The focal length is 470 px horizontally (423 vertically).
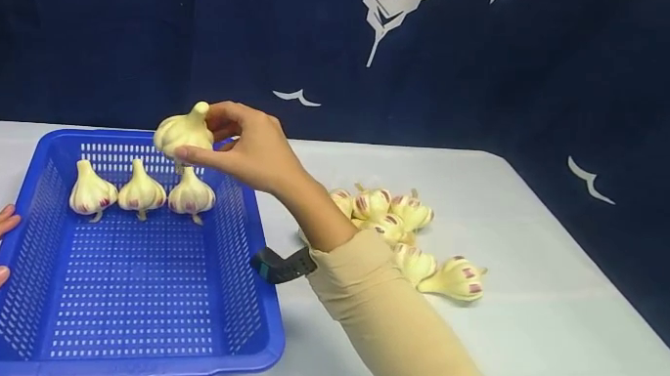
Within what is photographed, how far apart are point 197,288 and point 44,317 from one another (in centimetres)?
17.3

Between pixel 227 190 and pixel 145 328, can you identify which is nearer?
pixel 145 328

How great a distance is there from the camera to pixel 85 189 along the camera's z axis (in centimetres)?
53.9

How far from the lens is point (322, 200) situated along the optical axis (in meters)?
0.427

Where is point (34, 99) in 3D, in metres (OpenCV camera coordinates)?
(-0.483, -0.159, 0.666)

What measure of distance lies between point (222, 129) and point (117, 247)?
22.7 cm

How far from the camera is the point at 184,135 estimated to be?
0.433m

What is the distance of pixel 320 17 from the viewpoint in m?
0.684

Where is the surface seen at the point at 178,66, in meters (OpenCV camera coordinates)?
(-0.236, -0.207, 0.674)

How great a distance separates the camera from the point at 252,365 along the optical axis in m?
0.404

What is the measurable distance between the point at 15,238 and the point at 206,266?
0.232m

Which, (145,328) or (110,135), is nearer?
(145,328)

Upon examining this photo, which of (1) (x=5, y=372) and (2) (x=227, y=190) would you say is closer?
(1) (x=5, y=372)

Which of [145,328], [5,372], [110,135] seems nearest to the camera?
[5,372]

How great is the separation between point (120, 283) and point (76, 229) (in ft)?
0.349

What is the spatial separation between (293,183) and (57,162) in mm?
328

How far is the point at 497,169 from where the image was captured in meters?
0.918

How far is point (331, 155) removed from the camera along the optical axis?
0.831 metres

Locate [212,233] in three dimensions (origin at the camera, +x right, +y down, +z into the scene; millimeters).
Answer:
(-158, 68, 600)

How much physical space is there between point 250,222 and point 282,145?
0.141m

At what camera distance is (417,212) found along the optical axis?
0.698m

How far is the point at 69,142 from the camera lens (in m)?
0.547

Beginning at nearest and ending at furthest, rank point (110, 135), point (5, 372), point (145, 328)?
1. point (5, 372)
2. point (145, 328)
3. point (110, 135)
